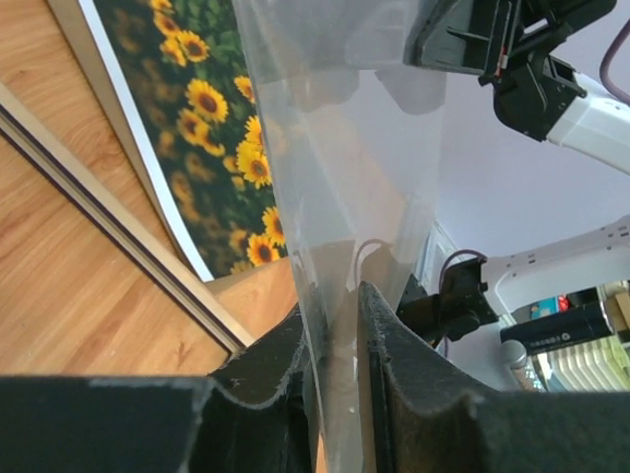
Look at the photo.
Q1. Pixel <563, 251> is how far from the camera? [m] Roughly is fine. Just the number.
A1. 0.54

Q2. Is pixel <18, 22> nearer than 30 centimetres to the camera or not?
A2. no

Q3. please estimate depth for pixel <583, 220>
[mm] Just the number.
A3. 842

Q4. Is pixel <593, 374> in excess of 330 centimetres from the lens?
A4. no

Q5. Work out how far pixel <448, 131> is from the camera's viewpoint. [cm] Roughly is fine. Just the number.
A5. 82

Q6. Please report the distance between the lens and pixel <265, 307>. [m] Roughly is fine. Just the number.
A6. 0.51

